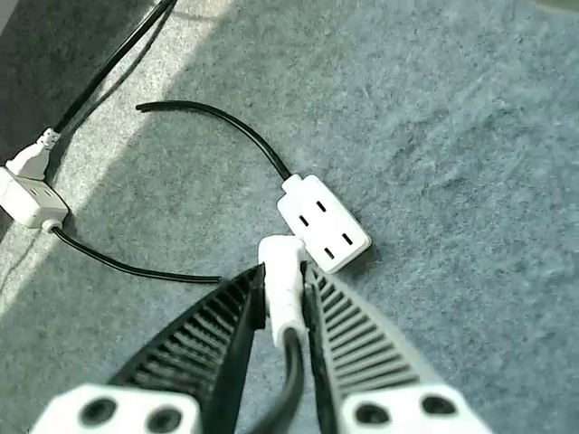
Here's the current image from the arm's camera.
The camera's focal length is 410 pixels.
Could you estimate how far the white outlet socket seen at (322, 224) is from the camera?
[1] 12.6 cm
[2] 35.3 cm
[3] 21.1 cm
3
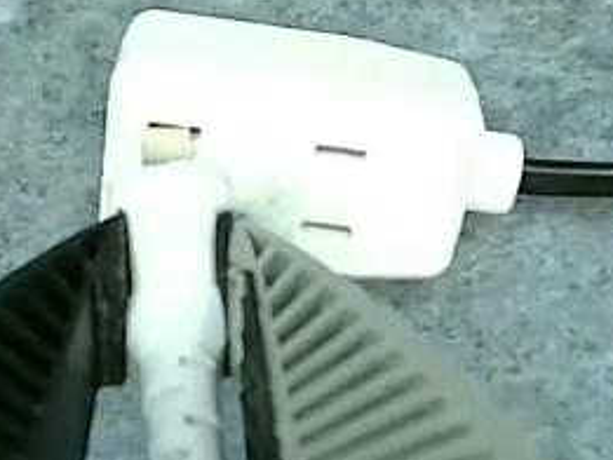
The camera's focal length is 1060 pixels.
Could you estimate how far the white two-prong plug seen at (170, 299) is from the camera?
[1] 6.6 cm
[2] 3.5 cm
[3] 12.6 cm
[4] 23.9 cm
3
